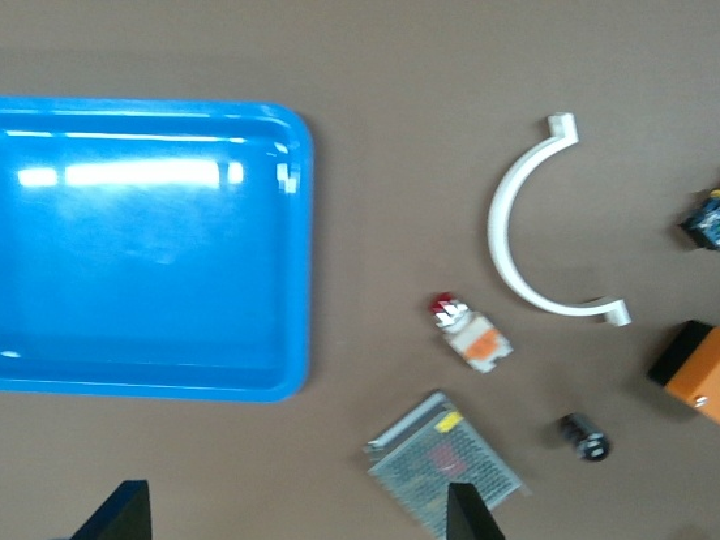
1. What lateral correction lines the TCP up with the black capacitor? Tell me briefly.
Around 24.6cm to the right.
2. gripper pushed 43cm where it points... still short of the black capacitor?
nope
